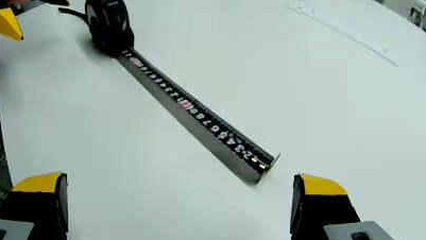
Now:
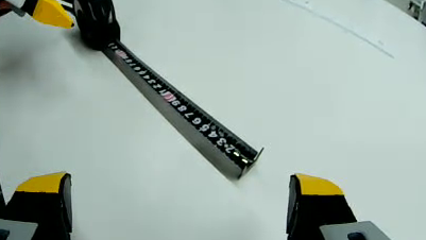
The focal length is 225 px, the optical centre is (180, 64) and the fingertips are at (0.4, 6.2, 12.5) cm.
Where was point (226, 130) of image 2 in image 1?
[244, 137]
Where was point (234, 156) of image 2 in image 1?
[252, 162]
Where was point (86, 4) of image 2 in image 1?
[101, 11]
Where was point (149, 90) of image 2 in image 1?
[166, 98]
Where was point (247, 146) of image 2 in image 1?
[264, 152]
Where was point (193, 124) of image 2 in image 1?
[212, 132]
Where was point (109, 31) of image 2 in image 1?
[123, 38]
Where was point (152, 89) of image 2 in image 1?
[169, 97]
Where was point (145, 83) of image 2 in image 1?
[161, 91]
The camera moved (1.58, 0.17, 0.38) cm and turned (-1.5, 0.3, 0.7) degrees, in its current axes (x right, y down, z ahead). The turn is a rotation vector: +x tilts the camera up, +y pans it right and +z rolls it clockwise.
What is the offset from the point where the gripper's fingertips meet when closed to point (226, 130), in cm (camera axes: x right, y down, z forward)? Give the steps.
Same point in image 1: (244, 137)
Lens distortion: too large to triangulate
Estimated depth ~ 18.4 cm
Right of the camera ~ 3.9 cm
Down from the camera ~ 5.6 cm
From the fingertips = (right, down, depth) - fingertips = (3.9, 5.6, 18.4) - (0.4, 6.2, 12.5) = (3.5, -0.6, 5.9) cm
Would the fingertips close on that exact spot? no
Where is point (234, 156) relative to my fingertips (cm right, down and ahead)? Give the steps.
Same point in image 1: (252, 162)
Lens distortion: too large to triangulate
Estimated depth ~ 16.4 cm
Right of the camera ~ 4.2 cm
Down from the camera ~ 7.3 cm
From the fingertips = (right, down, depth) - fingertips = (4.2, 7.3, 16.4) - (0.4, 6.2, 12.5) = (3.8, 1.1, 3.9) cm
Would the fingertips close on that exact spot? no
